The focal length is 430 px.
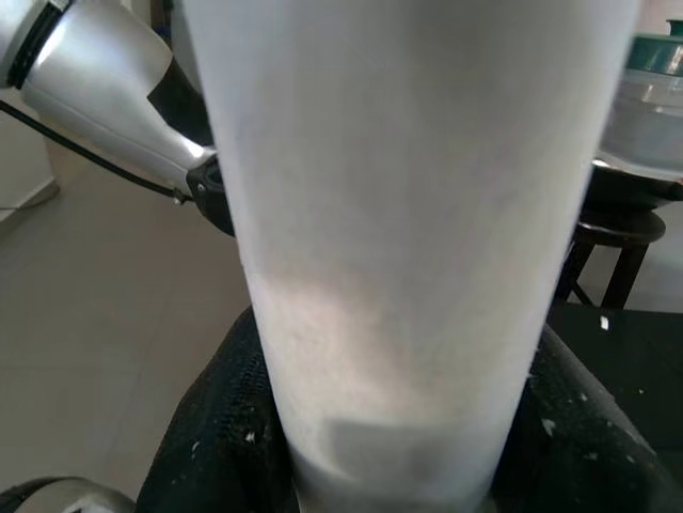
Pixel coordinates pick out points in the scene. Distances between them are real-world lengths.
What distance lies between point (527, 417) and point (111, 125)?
0.26 metres

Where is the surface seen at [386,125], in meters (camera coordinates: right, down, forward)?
(0.005, -0.014, 0.048)

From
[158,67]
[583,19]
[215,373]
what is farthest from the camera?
[158,67]

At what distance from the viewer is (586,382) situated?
62 millimetres

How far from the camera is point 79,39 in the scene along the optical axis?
223 millimetres

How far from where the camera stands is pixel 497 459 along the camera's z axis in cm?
6.4

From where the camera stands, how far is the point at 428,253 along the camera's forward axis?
0.176 ft

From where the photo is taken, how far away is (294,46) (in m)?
0.05

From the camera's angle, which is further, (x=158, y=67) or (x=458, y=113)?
(x=158, y=67)

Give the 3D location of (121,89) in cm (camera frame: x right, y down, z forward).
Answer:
(-12.1, -8.9, 23.6)

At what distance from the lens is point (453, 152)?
49mm

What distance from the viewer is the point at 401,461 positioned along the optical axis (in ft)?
0.19

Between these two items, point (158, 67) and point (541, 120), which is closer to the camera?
point (541, 120)

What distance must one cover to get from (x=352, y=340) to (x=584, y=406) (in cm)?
3.4

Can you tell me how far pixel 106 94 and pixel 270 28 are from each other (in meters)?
0.23

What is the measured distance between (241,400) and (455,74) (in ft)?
0.16

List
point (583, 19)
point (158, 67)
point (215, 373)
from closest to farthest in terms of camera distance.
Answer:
point (583, 19) → point (215, 373) → point (158, 67)

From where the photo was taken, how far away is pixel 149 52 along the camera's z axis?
0.24 meters

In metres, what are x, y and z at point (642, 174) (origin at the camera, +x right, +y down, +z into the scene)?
(0.465, -0.118, 0.664)

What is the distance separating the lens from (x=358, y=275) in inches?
2.14

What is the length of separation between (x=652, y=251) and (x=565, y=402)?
949mm

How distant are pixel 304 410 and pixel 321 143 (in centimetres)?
3.5
